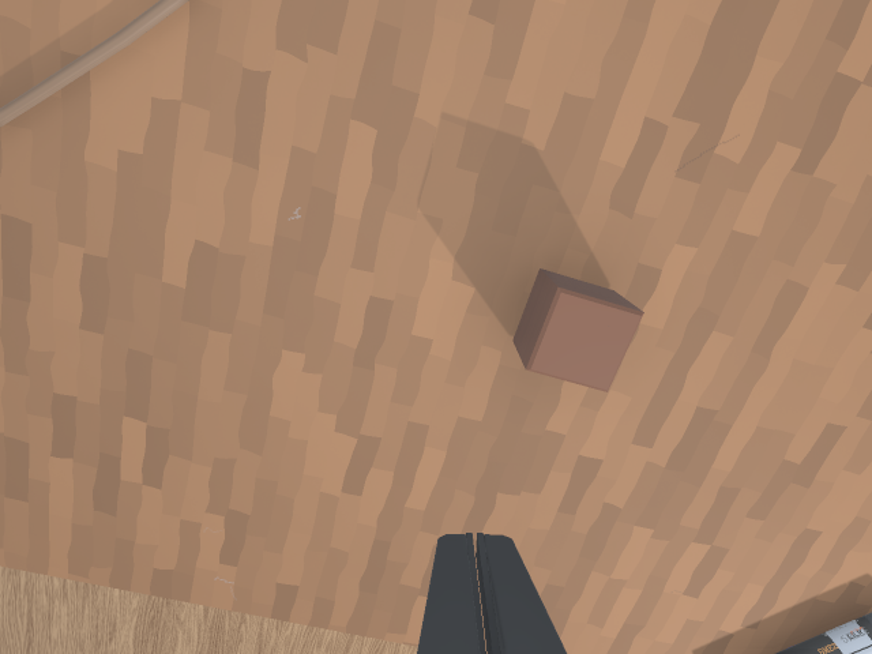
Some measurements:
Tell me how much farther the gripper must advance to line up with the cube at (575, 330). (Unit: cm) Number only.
7.5
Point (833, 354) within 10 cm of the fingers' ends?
Nope.
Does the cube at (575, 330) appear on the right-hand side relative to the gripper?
Yep.
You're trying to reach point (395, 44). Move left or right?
left
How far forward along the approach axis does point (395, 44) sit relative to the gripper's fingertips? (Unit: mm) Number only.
103
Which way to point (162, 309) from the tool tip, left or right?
left
